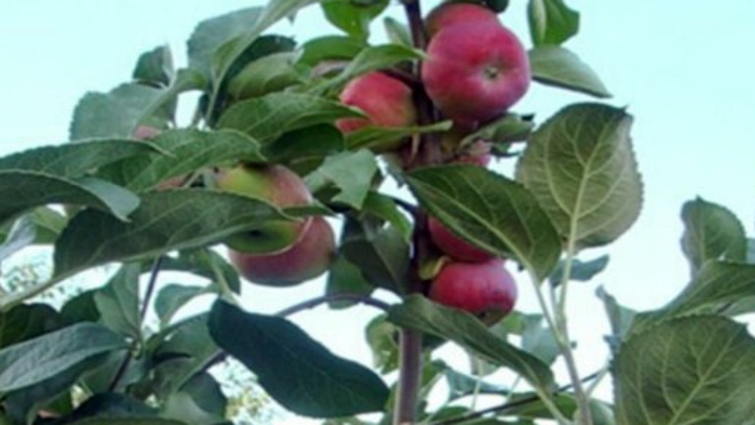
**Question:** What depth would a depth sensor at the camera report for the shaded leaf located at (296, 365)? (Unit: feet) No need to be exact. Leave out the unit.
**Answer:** 4

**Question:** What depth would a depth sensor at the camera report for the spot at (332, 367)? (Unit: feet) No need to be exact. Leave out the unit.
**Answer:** 4

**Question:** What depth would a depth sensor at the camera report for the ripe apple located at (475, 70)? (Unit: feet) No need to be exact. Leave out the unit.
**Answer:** 4

